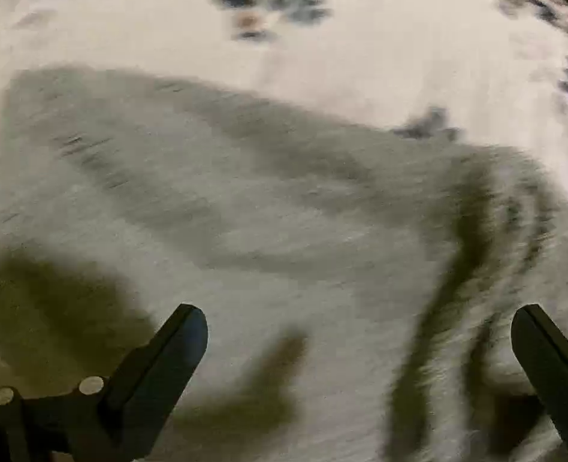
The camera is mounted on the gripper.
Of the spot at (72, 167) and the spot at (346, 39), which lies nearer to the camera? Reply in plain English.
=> The spot at (72, 167) is nearer.
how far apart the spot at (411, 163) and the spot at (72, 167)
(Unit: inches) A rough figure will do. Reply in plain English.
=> Estimated: 8 inches.
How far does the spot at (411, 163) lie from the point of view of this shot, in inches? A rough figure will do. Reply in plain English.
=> About 9 inches.
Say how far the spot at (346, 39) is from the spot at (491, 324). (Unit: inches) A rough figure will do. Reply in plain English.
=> roughly 9 inches
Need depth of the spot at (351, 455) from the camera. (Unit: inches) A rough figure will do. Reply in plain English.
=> 8 inches or so.
